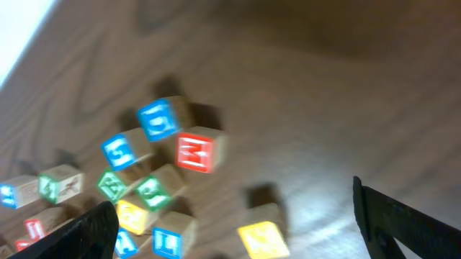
### Measure the sideways offset of the wooden cube at x=19, y=188 from the jaws. (Unit: mm) Roughly is fine. Just the number. Use signs: + is left.
263

### Measure the sideways offset of the yellow cube at x=260, y=234 from the jaws. (Unit: mm) Roughly is fine. Just the number. Count left as positive.
-25

### Measure the sideways offset of the blue-faced cube at x=163, y=117 from the jaws. (Unit: mm) Roughly is fine. Just the number. Positive means left.
54

